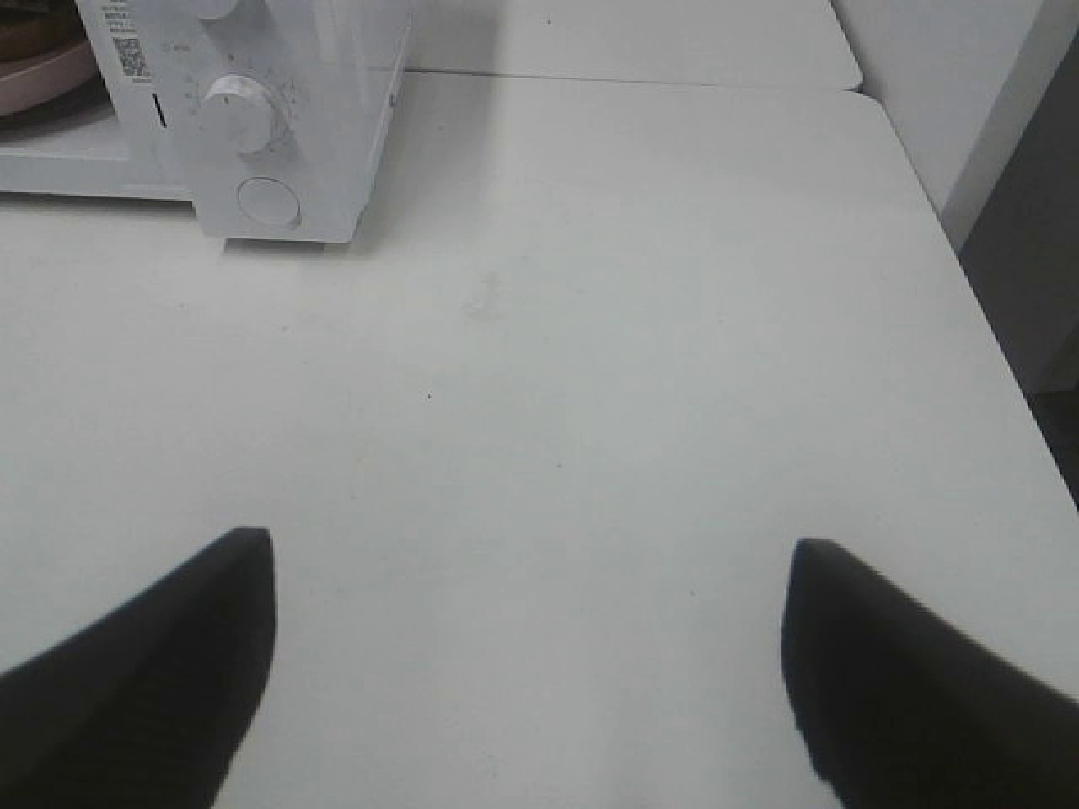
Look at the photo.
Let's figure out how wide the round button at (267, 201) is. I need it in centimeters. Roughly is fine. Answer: 4
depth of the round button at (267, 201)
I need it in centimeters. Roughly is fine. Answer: 50
